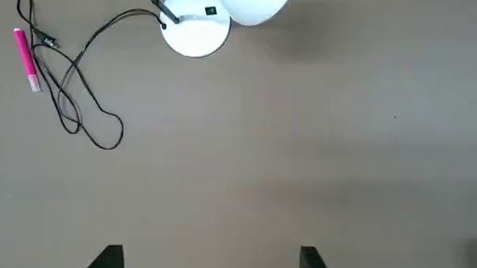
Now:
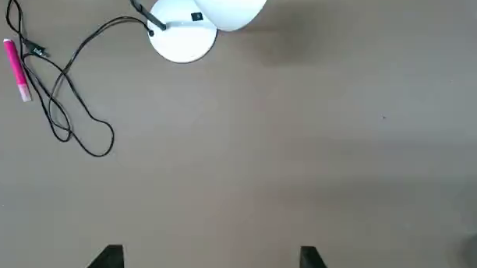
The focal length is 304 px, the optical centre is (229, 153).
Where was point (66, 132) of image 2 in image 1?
[75, 124]
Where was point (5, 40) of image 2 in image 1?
[15, 30]
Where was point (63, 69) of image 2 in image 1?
[74, 60]
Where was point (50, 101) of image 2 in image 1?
[59, 93]
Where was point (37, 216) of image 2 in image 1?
[43, 208]
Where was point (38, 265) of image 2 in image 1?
[43, 256]
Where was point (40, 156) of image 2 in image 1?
[48, 148]
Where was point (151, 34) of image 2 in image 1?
[164, 27]
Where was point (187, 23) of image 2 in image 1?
[200, 17]
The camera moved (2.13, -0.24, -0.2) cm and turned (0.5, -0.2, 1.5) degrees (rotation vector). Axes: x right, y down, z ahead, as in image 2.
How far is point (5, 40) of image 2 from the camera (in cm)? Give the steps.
In image 1: (15, 30)
Lens distortion: small
With the camera's turn undone = (15, 30) rotated by (-0.5, 0.2, -1.5) degrees = (14, 39)
Disparity in x = 14 - 5 = 9 px, too small to triangulate
Depth by eye ≈ 62.3 cm
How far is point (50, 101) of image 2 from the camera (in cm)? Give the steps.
In image 1: (59, 93)
Lens distortion: small
With the camera's turn undone = (59, 93) rotated by (-0.5, 0.2, -1.5) degrees = (59, 100)
Disparity in x = 59 - 50 = 9 px, too small to triangulate
Depth by eye ≈ 64.0 cm
